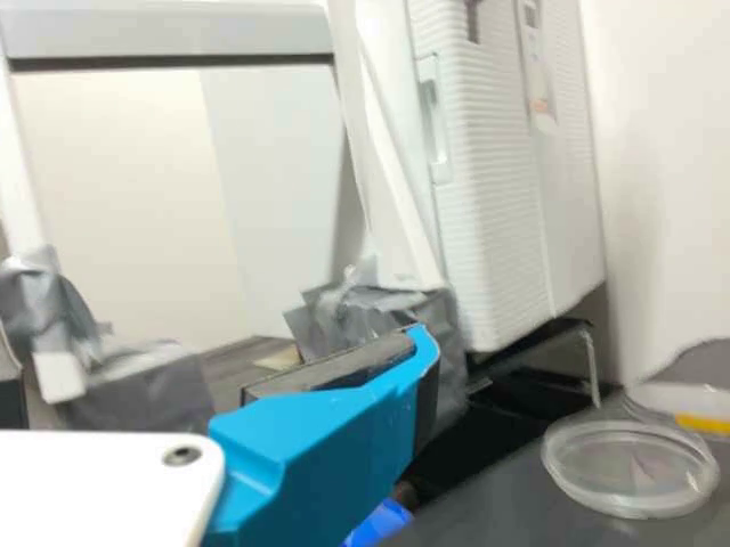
Question: Say the depth of the surface at (404, 54). Measure in centimeters. Leave out the unit.
Answer: 47.0

Question: How far does the camera sit from the surface at (145, 293) (centimeters)? Leave out the unit.
Answer: 70.3

Question: Tell me the distance between the camera and the surface at (698, 497). Measure in centimeters. Leave out the unit.
Answer: 28.1

Question: Checking: how far is the surface at (375, 128) from my camera right now (centimeters)? Leave out the unit.
Answer: 46.1

Question: For this photo, is the surface at (95, 21) or the surface at (226, 242) closer to the camera?
Answer: surface at (95, 21)

Question: I'd like the distance from the camera to the surface at (415, 155). Measure in centimeters. Leave out the unit.
Answer: 48.5

